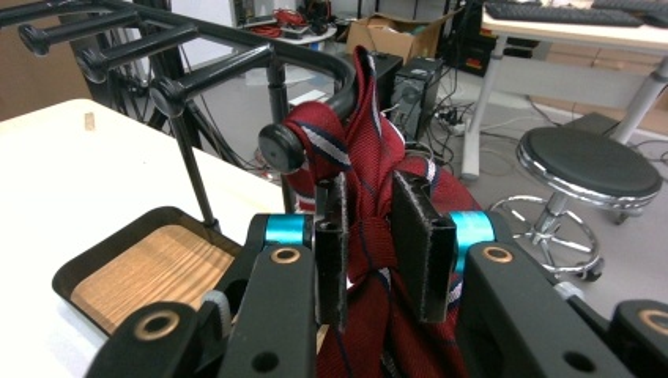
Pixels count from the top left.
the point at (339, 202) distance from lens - 10 cm
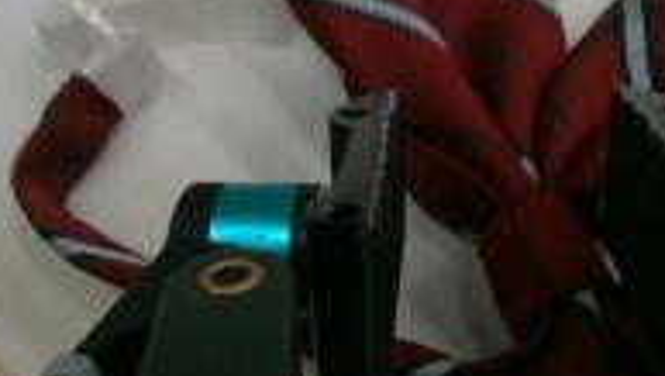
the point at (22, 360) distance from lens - 13 cm
